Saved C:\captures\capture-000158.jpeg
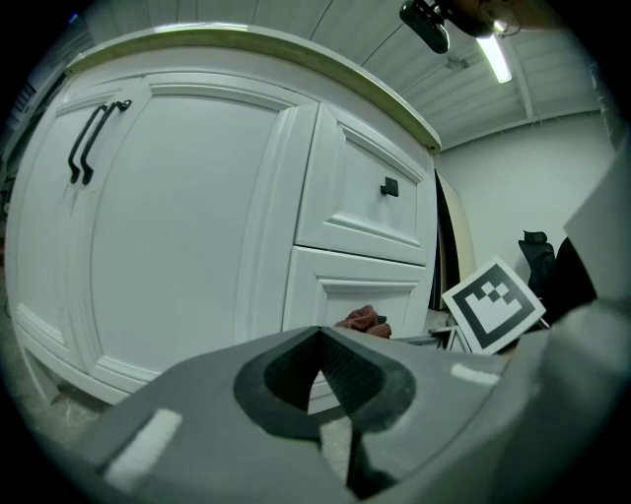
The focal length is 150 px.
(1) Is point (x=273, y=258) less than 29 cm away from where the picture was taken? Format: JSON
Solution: {"result": true}
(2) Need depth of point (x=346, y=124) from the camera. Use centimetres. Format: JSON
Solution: {"result_cm": 18.8}
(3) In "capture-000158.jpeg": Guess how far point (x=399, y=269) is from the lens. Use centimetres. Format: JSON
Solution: {"result_cm": 23.6}
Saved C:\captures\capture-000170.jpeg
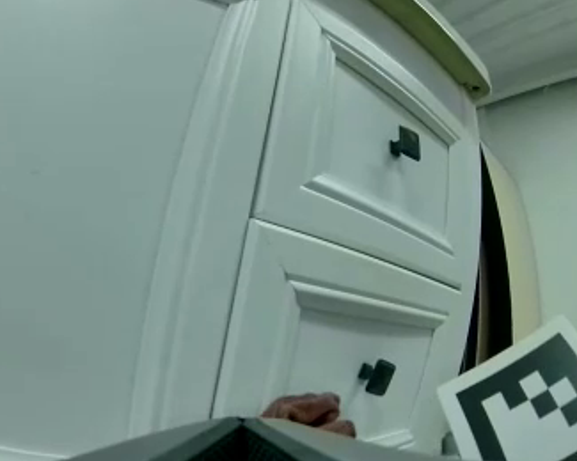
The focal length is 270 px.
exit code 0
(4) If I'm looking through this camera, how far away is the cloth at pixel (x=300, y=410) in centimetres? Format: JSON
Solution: {"result_cm": 15.9}
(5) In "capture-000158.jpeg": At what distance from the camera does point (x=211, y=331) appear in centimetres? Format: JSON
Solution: {"result_cm": 12.6}
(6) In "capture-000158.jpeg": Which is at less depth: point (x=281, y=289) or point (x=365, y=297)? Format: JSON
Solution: {"result": "point (x=281, y=289)"}
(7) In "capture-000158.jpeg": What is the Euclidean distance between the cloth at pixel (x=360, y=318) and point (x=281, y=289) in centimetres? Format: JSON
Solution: {"result_cm": 10.4}
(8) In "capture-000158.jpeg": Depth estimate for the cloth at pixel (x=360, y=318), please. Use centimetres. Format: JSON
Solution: {"result_cm": 17.4}
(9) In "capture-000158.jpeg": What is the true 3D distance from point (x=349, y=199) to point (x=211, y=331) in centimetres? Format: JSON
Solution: {"result_cm": 23.3}
